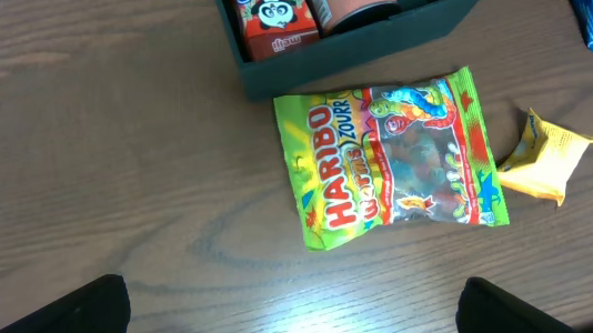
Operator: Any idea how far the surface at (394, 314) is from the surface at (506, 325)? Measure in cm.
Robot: ~26.6 centimetres
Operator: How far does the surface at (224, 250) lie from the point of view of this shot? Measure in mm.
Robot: The camera is 324 millimetres from the surface at (224, 250).
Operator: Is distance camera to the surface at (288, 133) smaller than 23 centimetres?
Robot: No.
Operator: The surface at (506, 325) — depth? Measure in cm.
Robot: The surface at (506, 325) sits about 7.5 centimetres away.
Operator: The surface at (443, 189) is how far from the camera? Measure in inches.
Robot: I'd estimate 11.8 inches.
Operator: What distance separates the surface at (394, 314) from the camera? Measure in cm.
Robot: I'd estimate 31.8 centimetres.
